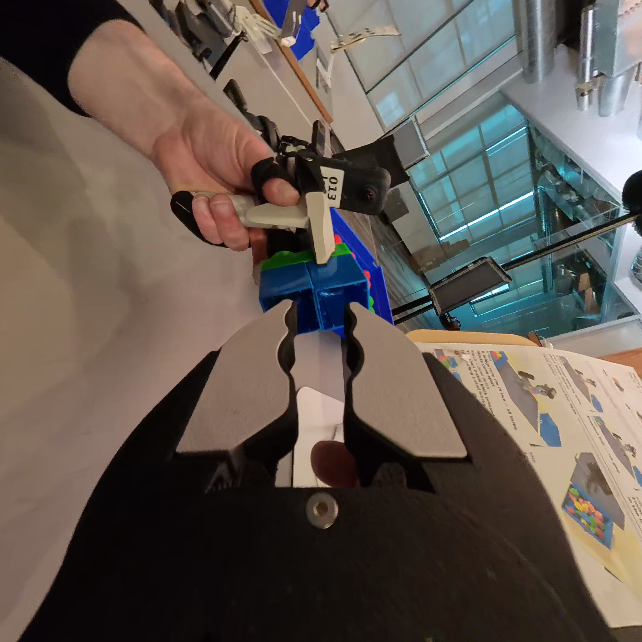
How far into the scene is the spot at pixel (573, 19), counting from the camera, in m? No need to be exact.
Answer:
3.38 meters
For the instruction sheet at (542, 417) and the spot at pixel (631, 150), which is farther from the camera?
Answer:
the spot at pixel (631, 150)
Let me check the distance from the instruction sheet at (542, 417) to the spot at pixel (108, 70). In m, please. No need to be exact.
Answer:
0.55 meters
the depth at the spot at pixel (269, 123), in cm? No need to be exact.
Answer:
74 centimeters
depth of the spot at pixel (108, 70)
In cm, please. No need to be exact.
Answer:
20 centimeters
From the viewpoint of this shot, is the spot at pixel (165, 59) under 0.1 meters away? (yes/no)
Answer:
no
